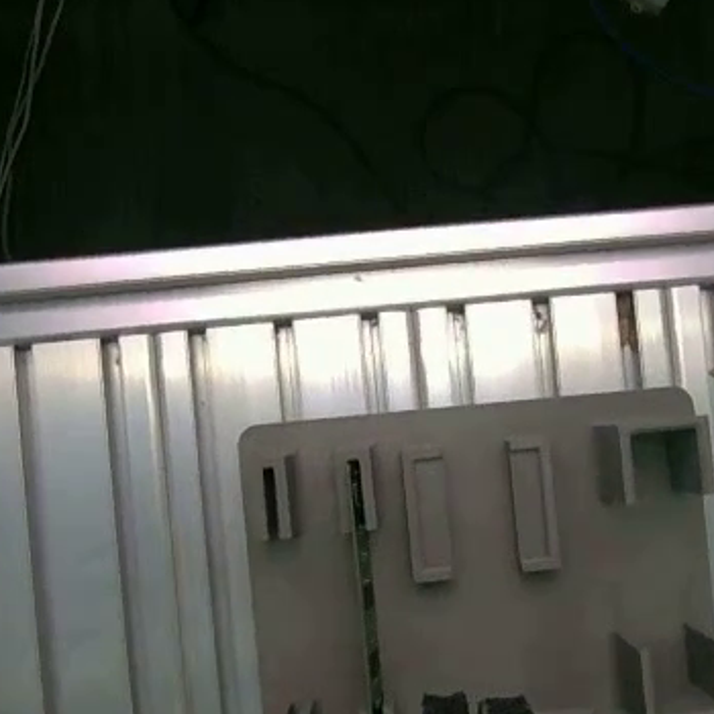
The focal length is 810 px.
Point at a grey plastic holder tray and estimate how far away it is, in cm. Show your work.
Location: (537, 537)
Endpoints: (257, 627), (708, 586)
Span in pixels = √((708 − 257)² + (627 − 586)²) = 453 px
True span ≈ 20.4 cm
Depth = focal length × true span / span in pixels = 810 × 20.4 / 453 = 36.5 cm
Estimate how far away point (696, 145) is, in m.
1.22
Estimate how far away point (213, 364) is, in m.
0.37
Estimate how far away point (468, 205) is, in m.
1.20
